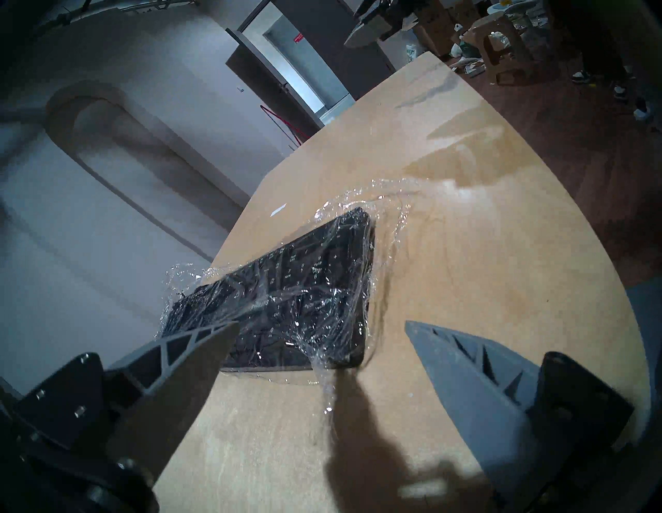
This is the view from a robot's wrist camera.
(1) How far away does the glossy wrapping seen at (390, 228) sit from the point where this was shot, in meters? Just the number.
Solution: 0.21
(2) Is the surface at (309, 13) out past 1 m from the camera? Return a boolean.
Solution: true
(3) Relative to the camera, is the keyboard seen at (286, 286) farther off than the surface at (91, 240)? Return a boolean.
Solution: false
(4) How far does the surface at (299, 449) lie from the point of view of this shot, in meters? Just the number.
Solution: 0.14
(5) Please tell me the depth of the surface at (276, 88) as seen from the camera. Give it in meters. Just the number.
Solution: 3.50
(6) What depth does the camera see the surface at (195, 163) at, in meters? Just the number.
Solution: 2.08
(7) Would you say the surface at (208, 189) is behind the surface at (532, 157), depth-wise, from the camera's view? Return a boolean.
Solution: true
